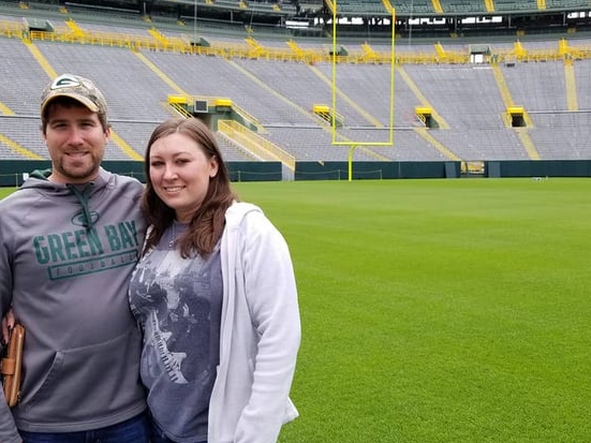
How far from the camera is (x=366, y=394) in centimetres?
420

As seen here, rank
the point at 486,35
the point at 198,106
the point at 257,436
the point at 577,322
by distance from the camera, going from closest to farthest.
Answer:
1. the point at 257,436
2. the point at 577,322
3. the point at 198,106
4. the point at 486,35

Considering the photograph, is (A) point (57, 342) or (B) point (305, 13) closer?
(A) point (57, 342)

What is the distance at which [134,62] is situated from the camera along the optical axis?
46159mm

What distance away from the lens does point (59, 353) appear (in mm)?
2004

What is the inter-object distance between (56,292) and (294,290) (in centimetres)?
76

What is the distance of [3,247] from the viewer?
197 centimetres

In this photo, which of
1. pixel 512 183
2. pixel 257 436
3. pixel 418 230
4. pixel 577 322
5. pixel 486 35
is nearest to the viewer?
pixel 257 436

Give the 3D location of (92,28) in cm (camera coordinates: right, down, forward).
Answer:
(-1584, -1508, 4993)

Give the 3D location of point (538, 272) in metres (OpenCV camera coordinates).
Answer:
(3.17, 0.67, 8.24)

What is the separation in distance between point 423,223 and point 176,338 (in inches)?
495

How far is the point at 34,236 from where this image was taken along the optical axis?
2009mm

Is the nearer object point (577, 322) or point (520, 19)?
point (577, 322)

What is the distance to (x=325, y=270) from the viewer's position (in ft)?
28.3

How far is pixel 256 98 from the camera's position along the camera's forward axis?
152ft

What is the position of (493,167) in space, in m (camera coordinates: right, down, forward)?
(13.26, -3.58, 42.45)

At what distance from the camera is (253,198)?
71.2 ft

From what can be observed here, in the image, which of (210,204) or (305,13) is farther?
(305,13)

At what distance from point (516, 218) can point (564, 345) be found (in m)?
10.3

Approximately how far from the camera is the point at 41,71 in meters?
41.4

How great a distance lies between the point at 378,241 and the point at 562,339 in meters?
6.07

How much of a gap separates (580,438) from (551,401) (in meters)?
0.51

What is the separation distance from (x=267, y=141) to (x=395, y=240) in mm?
30511
